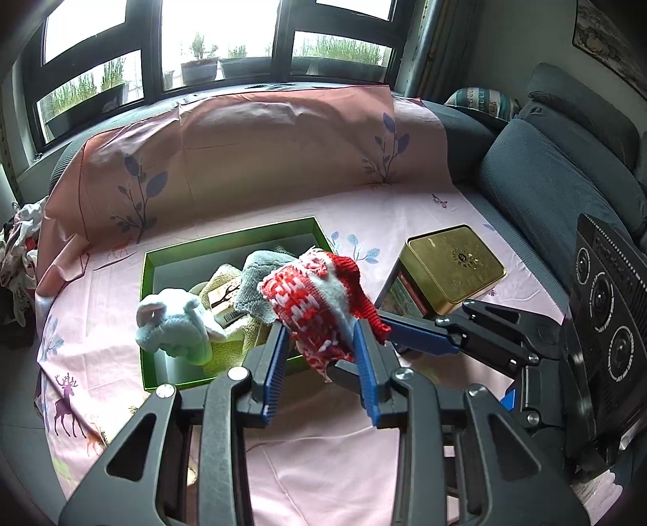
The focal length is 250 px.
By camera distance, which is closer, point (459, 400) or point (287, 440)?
point (459, 400)

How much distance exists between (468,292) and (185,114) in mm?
569

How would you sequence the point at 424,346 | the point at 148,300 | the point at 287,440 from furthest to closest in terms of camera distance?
the point at 287,440
the point at 148,300
the point at 424,346

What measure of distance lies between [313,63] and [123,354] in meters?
1.348

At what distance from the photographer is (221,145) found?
43.0 cm

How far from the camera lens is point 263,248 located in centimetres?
37.7

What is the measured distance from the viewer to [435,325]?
0.420 feet

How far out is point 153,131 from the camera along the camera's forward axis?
359 mm

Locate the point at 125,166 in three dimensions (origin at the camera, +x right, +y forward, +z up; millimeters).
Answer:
(-399, 348, 197)

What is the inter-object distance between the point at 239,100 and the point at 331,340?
0.543 metres

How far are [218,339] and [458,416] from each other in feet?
0.833

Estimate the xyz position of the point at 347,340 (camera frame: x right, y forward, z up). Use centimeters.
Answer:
(1.1, 11.8, -3.7)

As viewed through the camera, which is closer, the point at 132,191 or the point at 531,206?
the point at 132,191

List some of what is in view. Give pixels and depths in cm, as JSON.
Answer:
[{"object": "pink sheet", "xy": [324, 465], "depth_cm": 22.0}, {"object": "grey cloth", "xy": [251, 295], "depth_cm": 23.0}, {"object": "green box", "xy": [170, 259], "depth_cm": 32.4}, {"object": "plush toy", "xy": [174, 328], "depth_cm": 21.3}, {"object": "gold tin", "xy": [453, 267], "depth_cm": 24.9}]

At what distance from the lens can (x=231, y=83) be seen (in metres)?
0.862

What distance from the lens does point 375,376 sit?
78mm

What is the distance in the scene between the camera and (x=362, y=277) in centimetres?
40.9

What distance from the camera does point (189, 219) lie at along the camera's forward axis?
457 mm
